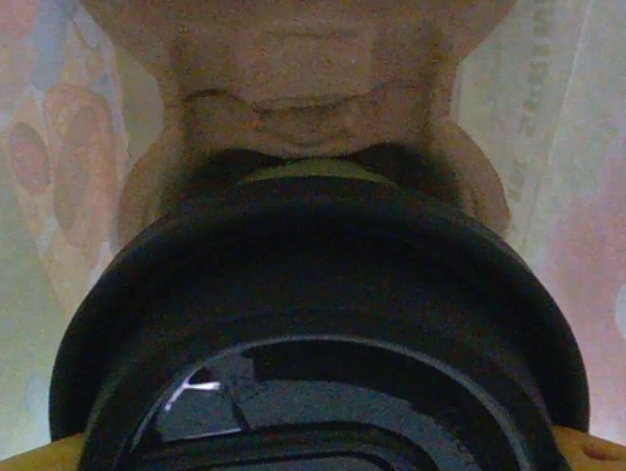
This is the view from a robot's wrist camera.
* **the takeout coffee at pixel (x=321, y=393) z distance from camera (centimeters):** 7.0
* **camera depth of the point at (x=474, y=451) (centimeters):** 7.2
* **sensor-to-point at (x=280, y=303) distance (centimeters):** 6.5
* **range to the point at (x=203, y=243) (centimeters):** 7.6
* **sensor-to-point at (x=94, y=358) distance (centimeters):** 8.4
* **the point at (x=418, y=324) observed depth (centimeters):** 6.5
* **range the point at (x=203, y=243) to the point at (x=94, y=358) (centimeters):** 2.7
* **direct distance the takeout coffee at pixel (x=321, y=393)–the point at (x=474, y=451) (centimeters):** 2.2
